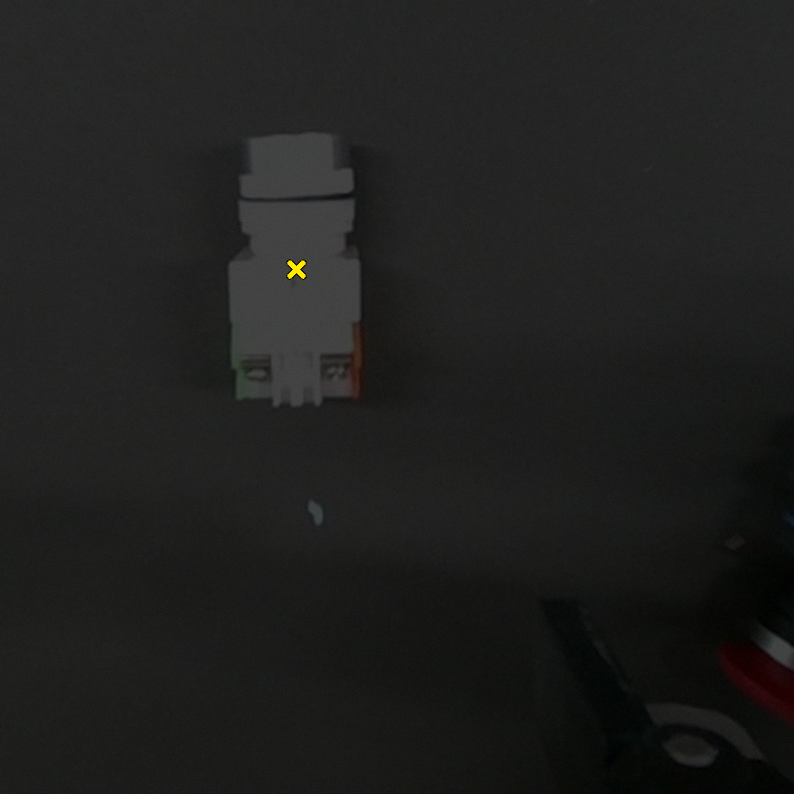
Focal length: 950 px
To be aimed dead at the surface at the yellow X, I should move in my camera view up.
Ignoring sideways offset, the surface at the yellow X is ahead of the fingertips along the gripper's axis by 6 cm.
